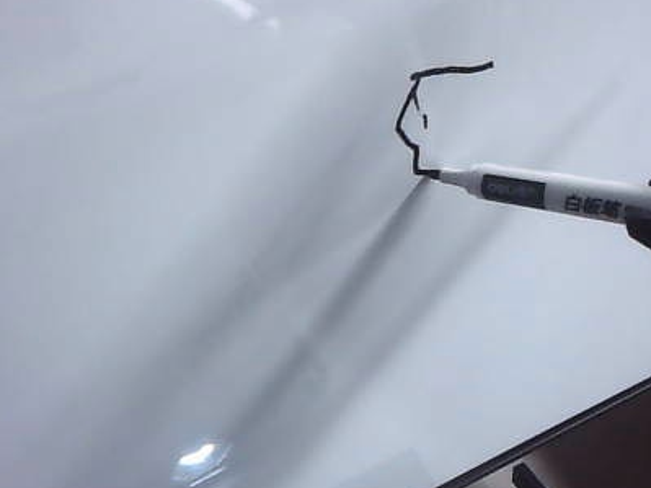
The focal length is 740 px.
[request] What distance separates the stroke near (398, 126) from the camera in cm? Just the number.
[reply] 30.4
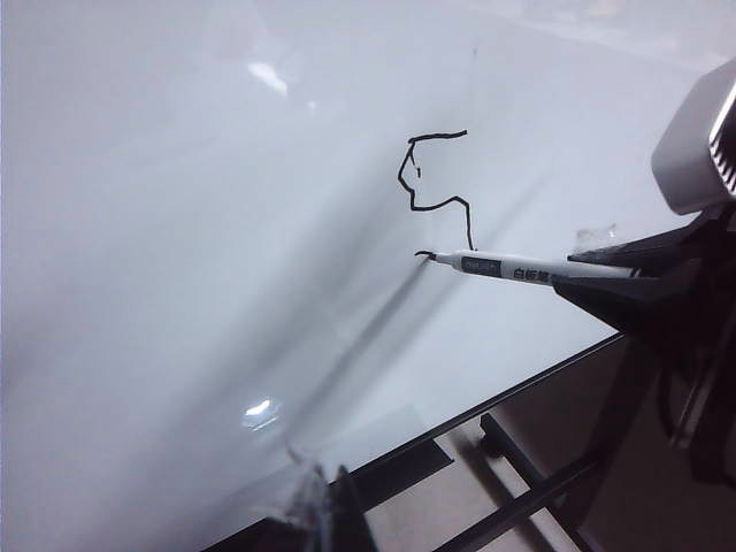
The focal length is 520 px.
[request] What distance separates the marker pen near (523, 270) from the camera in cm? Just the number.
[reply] 29.8
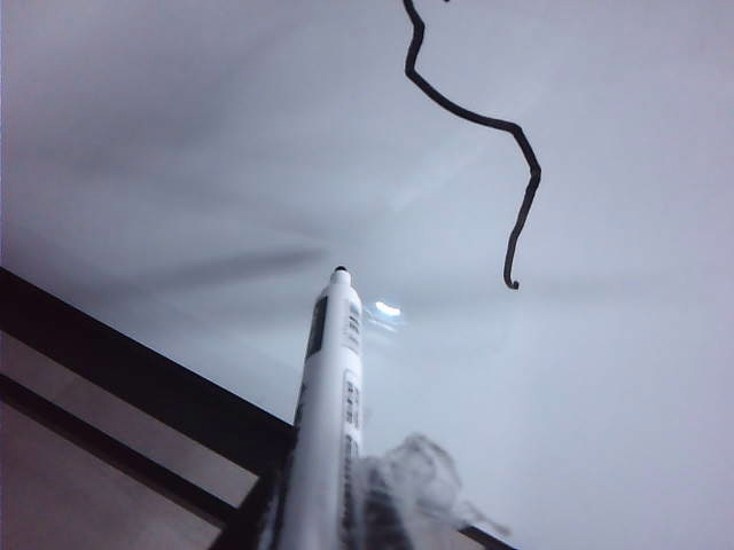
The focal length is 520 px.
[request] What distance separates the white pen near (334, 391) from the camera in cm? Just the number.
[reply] 11.7
